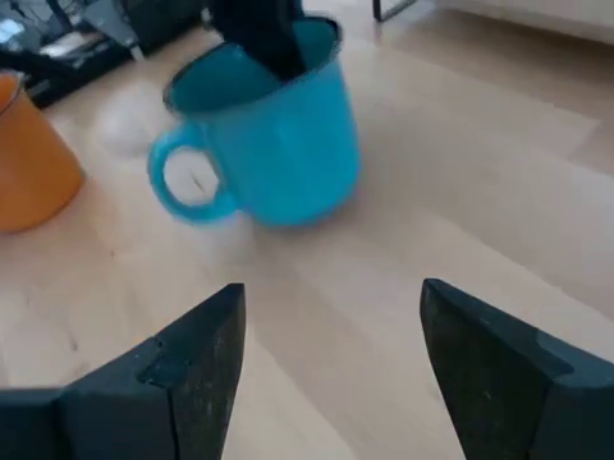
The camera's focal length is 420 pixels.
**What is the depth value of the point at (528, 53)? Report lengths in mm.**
373 mm from the camera.

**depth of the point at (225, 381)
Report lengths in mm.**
Its depth is about 83 mm.

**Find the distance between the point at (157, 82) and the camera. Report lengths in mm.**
About 477 mm from the camera.

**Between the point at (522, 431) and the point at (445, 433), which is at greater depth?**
the point at (445, 433)

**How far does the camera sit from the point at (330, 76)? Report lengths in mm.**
Roughly 230 mm from the viewpoint.

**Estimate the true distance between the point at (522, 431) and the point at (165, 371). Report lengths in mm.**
My estimate is 58 mm.

